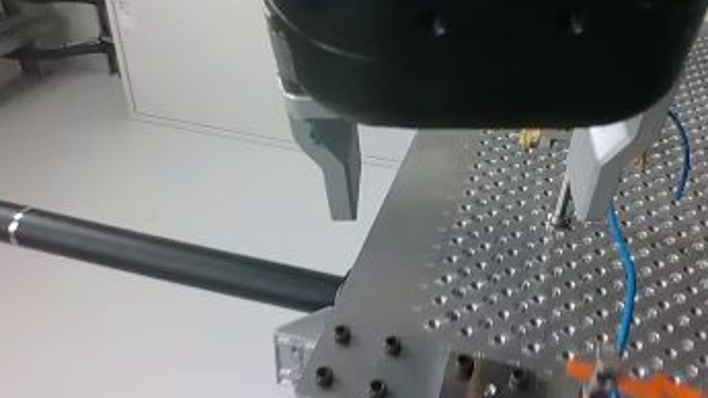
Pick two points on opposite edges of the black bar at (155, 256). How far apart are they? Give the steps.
Physical size ~ 2.6 cm
Endpoints: (151, 275), (159, 239)
Size in the image = sqrt((159 - 151)**2 + (275 - 239)**2) = 37 px
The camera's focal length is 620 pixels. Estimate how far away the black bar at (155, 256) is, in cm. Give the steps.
Depth = focal length * physical size / size in the image = 620 * 2.6 / 37 = 43.6 cm
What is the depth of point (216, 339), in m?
1.273
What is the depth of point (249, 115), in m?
1.748
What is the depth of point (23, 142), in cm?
171.4
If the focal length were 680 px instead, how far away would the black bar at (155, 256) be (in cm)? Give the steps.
Depth = focal length * physical size / size in the image = 680 * 2.6 / 37 = 47.8 cm
